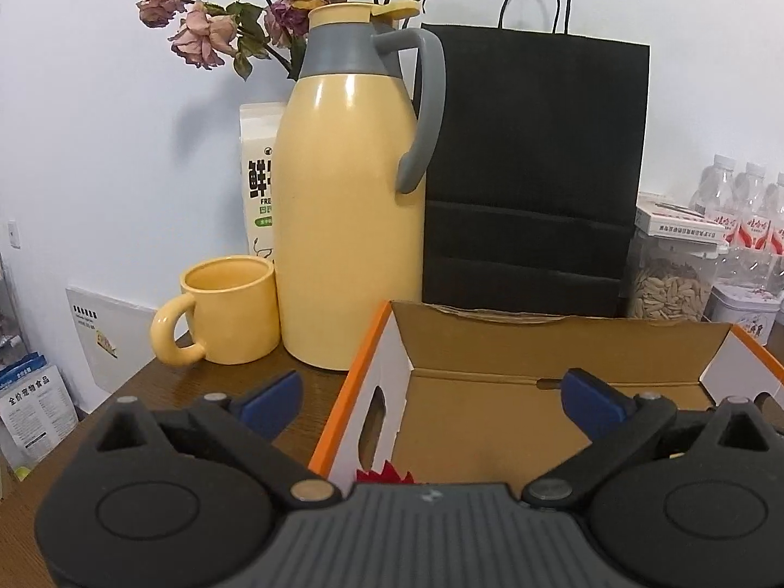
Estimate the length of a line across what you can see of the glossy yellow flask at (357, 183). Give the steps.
True span ≈ 12.9 cm
Edges: (271, 173), (424, 191)
Apparent span = √((424 − 271)² + (191 − 173)²) = 154 px
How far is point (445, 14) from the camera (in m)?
0.461
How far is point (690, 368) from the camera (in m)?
0.329
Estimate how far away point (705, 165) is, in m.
0.472
